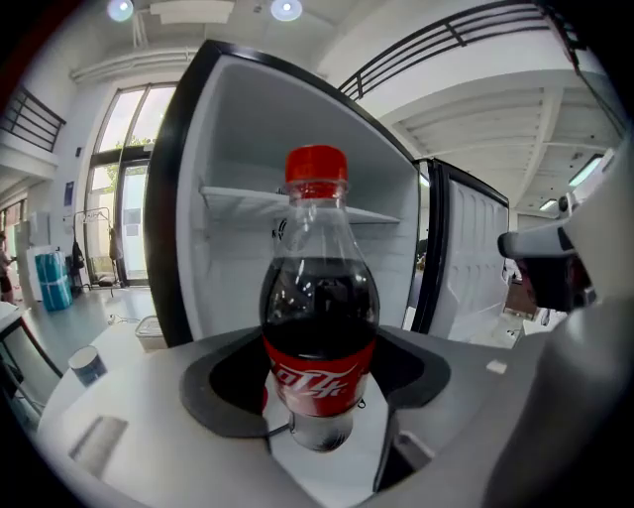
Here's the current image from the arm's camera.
Along the camera's viewing axis, pixel 358,282 is 0.082 m out.
The segment joining pixel 335,190 and pixel 328,287 has a length of 0.057 m.
The Euclidean distance from pixel 300,216 to pixel 358,282 measures 0.051 m.
The camera's distance to pixel 335,190 comes out to 0.086 m.
In the real scene, pixel 269,148 and pixel 439,177 are separated by 0.333 m, point to point.
Seen from the camera, of pixel 269,148 and pixel 300,216 the further one is pixel 269,148.
